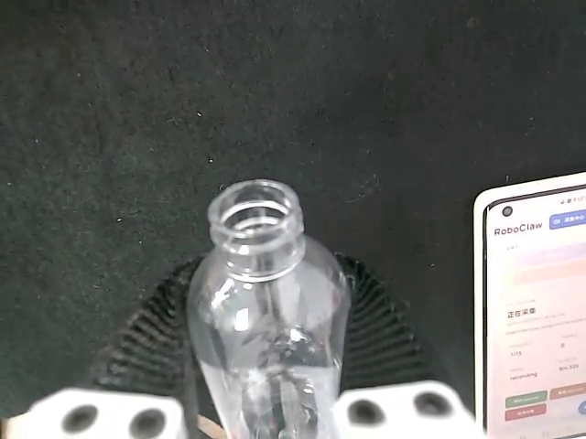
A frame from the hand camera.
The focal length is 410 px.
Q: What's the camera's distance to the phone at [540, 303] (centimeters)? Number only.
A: 21
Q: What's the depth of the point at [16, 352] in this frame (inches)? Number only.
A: 8
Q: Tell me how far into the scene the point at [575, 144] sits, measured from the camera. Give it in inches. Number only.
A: 7
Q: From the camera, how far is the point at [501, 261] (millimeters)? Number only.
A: 201
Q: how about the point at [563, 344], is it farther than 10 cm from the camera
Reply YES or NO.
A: YES.
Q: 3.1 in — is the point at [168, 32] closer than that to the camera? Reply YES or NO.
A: NO.
